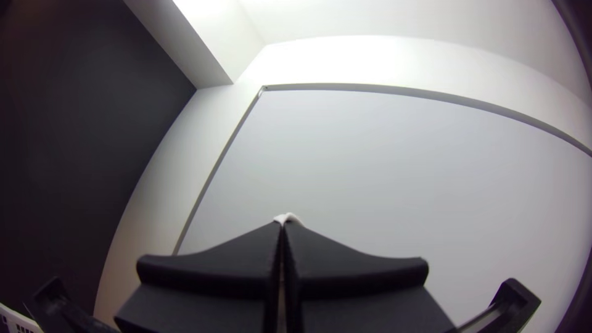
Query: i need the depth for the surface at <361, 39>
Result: 83.2 centimeters
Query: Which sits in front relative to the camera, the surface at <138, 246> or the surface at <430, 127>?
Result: The surface at <430, 127>
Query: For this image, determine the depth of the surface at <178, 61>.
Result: 100.4 centimeters
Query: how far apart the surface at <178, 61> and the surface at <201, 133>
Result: 51.9 centimeters
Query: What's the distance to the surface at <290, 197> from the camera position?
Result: 56.1 centimeters
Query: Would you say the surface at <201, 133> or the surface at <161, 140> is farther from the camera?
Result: The surface at <161, 140>
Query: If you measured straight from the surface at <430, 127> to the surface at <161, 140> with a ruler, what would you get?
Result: 124.5 centimeters
